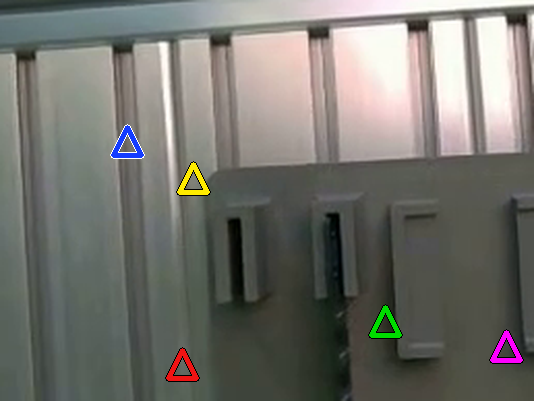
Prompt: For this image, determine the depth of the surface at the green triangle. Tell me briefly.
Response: About 31.7 cm from the camera.

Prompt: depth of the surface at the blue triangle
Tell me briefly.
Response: Roughly 34.2 cm from the viewpoint.

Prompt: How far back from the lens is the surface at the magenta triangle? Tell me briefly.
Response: Maybe 31.0 cm.

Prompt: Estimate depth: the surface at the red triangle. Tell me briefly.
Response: About 33.7 cm.

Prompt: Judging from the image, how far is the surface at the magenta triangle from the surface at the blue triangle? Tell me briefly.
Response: approx 17.1 cm

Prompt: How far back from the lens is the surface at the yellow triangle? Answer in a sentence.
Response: I'd estimate 33.6 cm.

